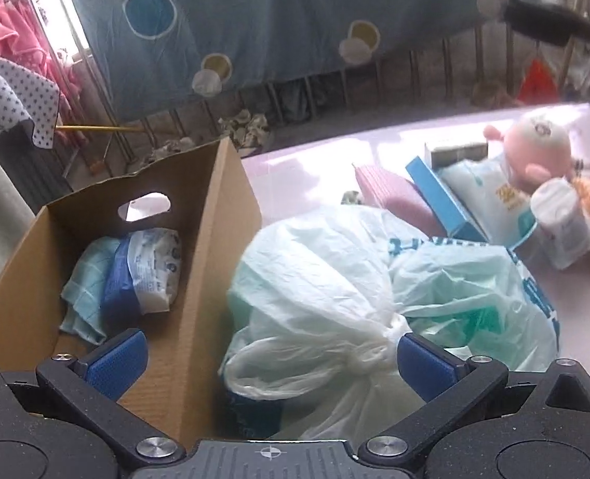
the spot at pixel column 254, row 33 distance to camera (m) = 1.28
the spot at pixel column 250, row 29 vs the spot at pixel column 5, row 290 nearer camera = spot at pixel column 5, row 290
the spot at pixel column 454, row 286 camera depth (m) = 0.20
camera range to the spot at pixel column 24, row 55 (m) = 1.21
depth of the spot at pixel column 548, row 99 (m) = 1.04
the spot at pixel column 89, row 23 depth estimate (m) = 1.20
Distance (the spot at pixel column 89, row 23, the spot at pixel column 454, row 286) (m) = 1.60
